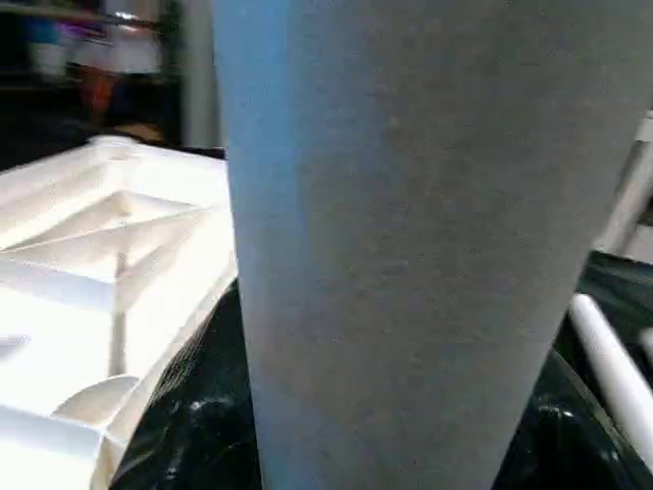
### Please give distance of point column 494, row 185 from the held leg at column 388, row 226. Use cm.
1.2 centimetres.

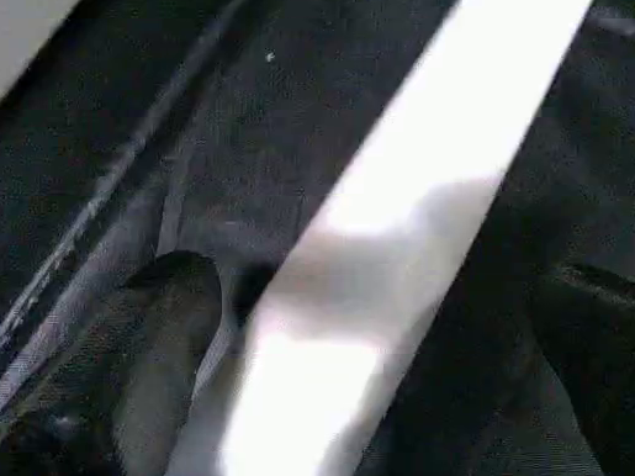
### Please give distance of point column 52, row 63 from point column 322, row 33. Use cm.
9.4 centimetres.

